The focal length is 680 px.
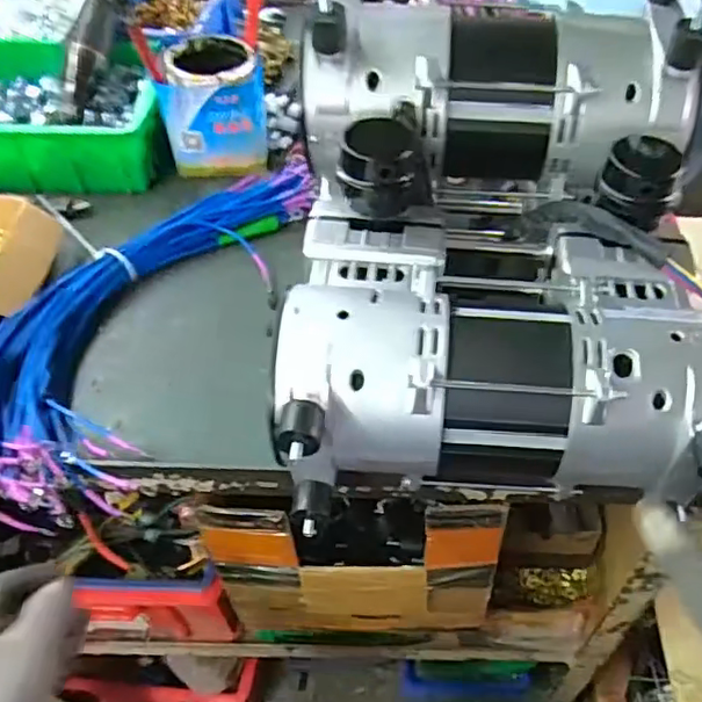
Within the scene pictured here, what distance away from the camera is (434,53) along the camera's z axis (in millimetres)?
508

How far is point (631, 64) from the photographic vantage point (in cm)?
49.5

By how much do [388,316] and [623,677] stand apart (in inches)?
30.54

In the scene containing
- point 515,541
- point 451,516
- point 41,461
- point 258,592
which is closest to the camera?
point 41,461

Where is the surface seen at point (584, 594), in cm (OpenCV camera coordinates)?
(28.2, 29.5, 78.0)

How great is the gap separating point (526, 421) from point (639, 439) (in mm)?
76

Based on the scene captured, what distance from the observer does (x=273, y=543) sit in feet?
1.962

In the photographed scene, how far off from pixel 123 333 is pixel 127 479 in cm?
16.1

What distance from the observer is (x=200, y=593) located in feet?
2.351

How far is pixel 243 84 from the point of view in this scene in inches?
27.96

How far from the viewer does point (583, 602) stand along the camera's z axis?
0.776 m

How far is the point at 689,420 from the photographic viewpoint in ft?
1.302

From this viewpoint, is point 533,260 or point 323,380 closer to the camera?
point 323,380

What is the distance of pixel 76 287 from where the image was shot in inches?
24.66

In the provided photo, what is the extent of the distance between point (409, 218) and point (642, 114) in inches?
7.33

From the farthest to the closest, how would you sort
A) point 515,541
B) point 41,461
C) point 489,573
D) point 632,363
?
1. point 515,541
2. point 489,573
3. point 41,461
4. point 632,363

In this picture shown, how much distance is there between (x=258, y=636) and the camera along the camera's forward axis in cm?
82.2

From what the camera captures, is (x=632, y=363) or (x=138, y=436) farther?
(x=138, y=436)

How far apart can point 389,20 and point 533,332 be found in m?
0.256

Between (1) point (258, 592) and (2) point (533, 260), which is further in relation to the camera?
(1) point (258, 592)

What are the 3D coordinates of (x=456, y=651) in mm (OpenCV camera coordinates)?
(134, 383, 829)

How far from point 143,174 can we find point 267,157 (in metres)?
0.127

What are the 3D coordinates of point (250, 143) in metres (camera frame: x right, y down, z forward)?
(-0.101, -0.211, 0.740)
